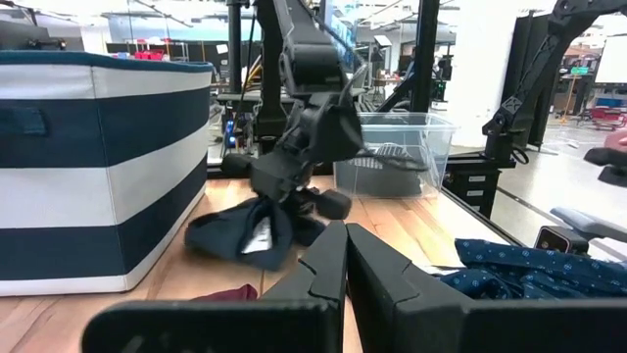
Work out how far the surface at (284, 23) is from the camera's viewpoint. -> 43.8 centimetres.
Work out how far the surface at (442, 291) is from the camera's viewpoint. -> 6.2 centimetres.
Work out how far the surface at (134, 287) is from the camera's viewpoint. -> 42.9 centimetres.
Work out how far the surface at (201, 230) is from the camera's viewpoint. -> 46.5 centimetres.
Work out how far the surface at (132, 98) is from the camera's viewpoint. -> 35.8 centimetres.
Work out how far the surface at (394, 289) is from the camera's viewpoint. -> 6.3 centimetres.
